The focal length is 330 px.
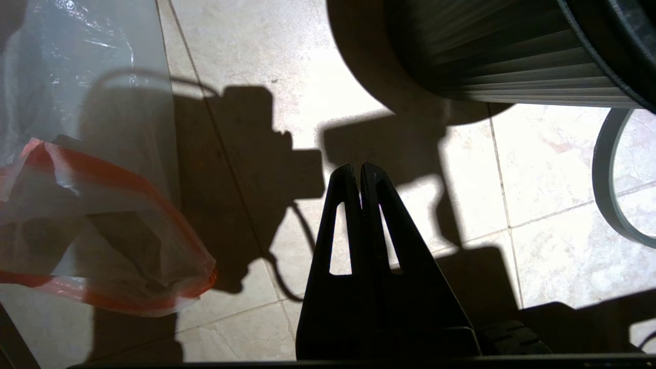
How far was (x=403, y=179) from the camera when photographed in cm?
41.2

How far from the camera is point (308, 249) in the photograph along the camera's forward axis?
41.2cm

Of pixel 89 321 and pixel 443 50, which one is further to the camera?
pixel 89 321

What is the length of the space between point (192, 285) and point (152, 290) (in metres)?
0.059

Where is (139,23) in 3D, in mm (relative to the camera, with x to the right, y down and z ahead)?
(-193, -171, 342)

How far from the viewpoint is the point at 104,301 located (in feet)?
1.227

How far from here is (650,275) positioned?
475 mm

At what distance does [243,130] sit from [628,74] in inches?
12.89

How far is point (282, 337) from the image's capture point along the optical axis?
1.420ft

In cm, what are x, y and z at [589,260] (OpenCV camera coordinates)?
(36.9, 10.0, 46.2)

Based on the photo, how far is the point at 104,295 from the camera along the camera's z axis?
37.6 centimetres

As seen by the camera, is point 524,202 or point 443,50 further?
point 524,202

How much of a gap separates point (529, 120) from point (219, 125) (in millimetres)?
383

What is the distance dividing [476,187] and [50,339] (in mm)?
562

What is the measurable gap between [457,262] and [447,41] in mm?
299

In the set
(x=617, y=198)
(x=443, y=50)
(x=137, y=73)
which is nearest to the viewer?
(x=443, y=50)

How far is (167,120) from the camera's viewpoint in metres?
0.363

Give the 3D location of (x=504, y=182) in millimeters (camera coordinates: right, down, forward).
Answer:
(234, -9, 436)

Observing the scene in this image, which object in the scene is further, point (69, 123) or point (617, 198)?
point (617, 198)

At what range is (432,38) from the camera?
0.262 metres

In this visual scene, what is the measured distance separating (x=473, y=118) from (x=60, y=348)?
1.915 ft

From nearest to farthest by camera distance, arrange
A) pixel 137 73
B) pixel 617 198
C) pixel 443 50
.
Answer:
pixel 443 50
pixel 137 73
pixel 617 198

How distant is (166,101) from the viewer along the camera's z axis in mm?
359
